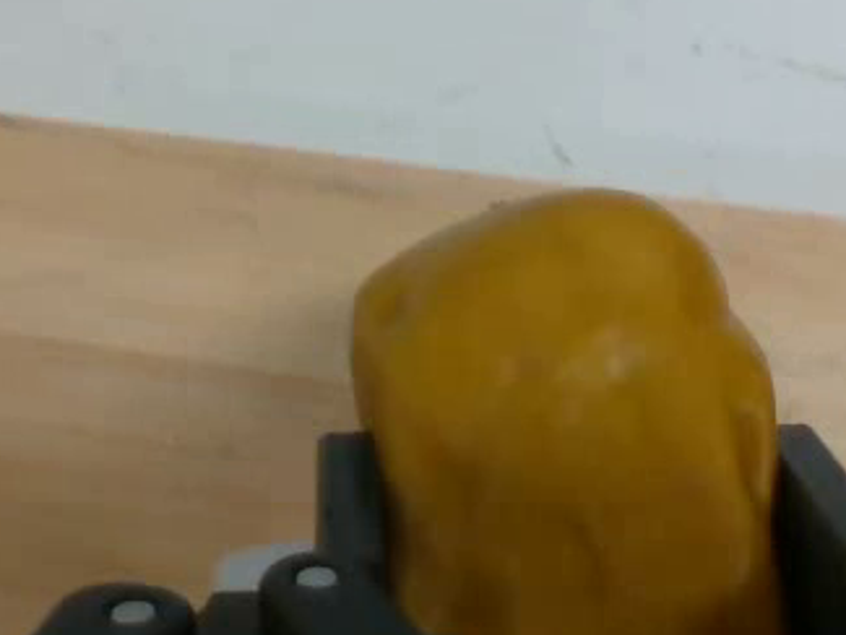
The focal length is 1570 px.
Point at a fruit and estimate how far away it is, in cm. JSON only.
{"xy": [573, 441], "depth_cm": 17.1}
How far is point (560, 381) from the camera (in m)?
0.173
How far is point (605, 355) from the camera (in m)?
0.174
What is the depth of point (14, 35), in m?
0.348
